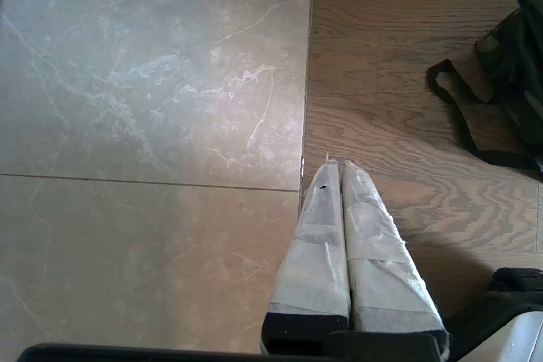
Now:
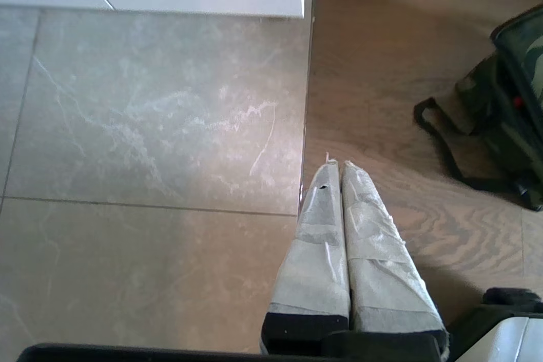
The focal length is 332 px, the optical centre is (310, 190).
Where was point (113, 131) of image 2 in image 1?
[98, 101]
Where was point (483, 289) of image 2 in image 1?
[493, 268]
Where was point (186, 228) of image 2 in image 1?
[181, 205]
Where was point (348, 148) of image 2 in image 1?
[353, 117]
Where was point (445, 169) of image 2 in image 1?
[459, 140]
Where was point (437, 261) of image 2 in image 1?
[446, 238]
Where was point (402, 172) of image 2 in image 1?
[412, 144]
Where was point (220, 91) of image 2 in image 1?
[212, 54]
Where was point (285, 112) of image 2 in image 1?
[284, 77]
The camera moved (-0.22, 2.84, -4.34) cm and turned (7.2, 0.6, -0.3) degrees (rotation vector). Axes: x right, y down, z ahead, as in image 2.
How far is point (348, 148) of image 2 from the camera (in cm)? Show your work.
Same point in image 1: (353, 117)
Lens distortion: small
Without the rotation = (353, 117) rotated by (-7.2, -0.6, 0.3) degrees = (349, 160)
Parallax in y = 160 - 148 = 12 px
Pixels from centre = 160 - 190 = -30 px
Depth = (focal length × move down - pixels from centre × move ahead) / parallax = (332 × 2.84 - (-30) × (-4.34)) / 12 = (942.88 - 130.2) / 12 = 812.68 / 12 = 67.7 cm
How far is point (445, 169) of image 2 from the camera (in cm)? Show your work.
Same point in image 1: (459, 140)
Lens distortion: small
Without the rotation = (459, 140) rotated by (-7.2, -0.6, 0.3) degrees = (453, 183)
Parallax in y = 183 - 169 = 14 px
Pixels from centre = 183 - 190 = -7 px
Depth = (focal length × move down - pixels from centre × move ahead) / parallax = (332 × 2.84 - (-7) × (-4.34)) / 14 = (942.88 - 30.38) / 14 = 912.5 / 14 = 65.2 cm
